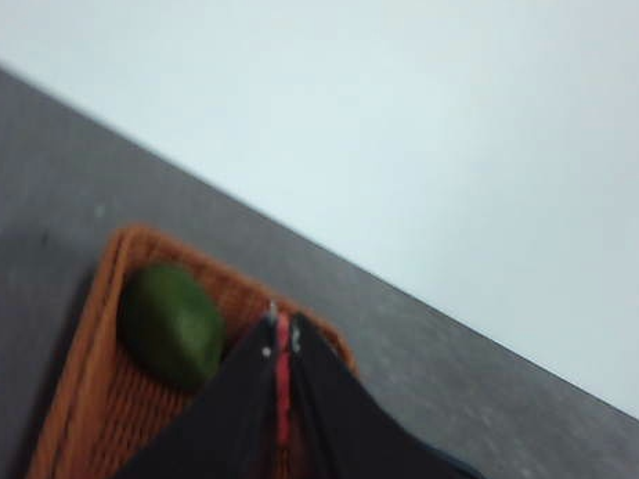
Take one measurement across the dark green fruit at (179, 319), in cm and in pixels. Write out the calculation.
True size ≈ 6.0 cm
Edge pixels: (133, 361), (207, 295)
Apparent size = √((207 − 133)² + (361 − 295)²) = 99 px
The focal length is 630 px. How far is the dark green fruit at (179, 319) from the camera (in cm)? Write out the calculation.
Depth = focal length × true size ÷ apparent size = 630 × 6.0 ÷ 99 = 38.2 cm
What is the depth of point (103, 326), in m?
0.32
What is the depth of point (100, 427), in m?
0.34
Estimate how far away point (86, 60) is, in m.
0.70
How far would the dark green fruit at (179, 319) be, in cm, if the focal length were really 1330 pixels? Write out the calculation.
Depth = focal length × true size ÷ apparent size = 1330 × 6.0 ÷ 99 = 80.6 cm
